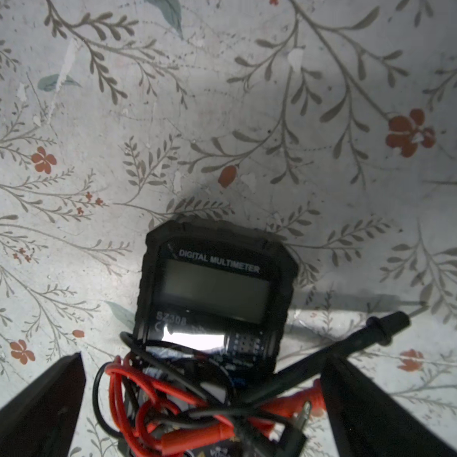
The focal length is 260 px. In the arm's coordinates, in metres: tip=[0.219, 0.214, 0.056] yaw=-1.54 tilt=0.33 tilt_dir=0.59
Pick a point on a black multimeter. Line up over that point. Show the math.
Black multimeter: at (220, 272)
Where the gripper would land: (215, 336)
Gap right in the picture ≈ 0.001 m
Gap up in the picture ≈ 0.027 m
Picture right, in the arm's axes = (cos(yaw), sin(yaw)) = (cos(-1.54), sin(-1.54)) = (0.031, -1.000)
Picture up, in the arm's axes = (-sin(yaw), cos(yaw)) = (1.000, 0.031)
Move = gap right × picture right + gap up × picture up = 0.001 × (0.031, -1.000) + 0.027 × (1.000, 0.031) = (0.027, 0.000) m
New position = tip + move = (0.219, 0.214) + (0.027, 0.000) = (0.246, 0.214) m
Length of the move = √(0.027² + 0.000²) = 0.027 m
Lined up already (within 0.02 m)? 0.027 ≥ 0.02, so no
